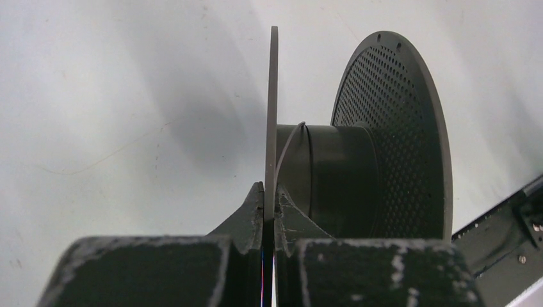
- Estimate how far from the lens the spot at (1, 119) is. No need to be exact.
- 30 centimetres from the camera.
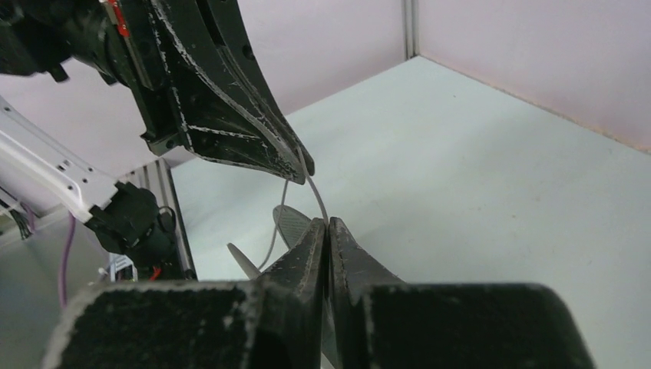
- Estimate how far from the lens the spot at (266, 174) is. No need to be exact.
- 67 centimetres from the camera.
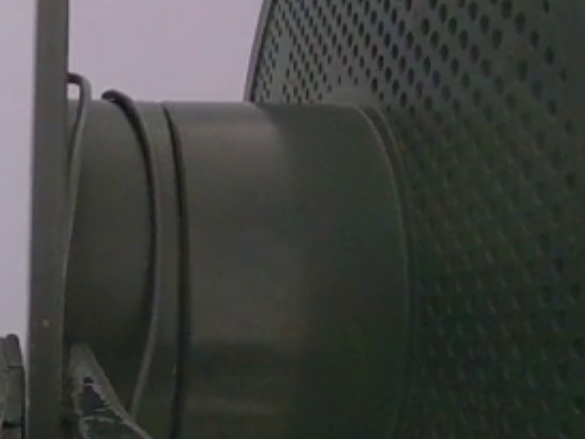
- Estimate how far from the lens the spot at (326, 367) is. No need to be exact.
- 16 centimetres from the camera.
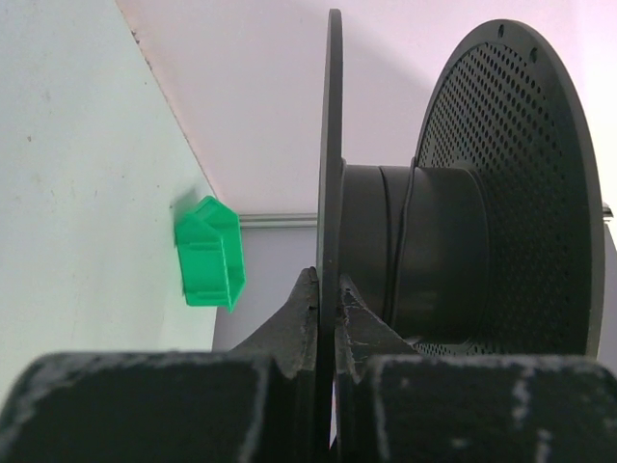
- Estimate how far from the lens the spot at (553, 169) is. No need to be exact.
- 11 centimetres from the camera.
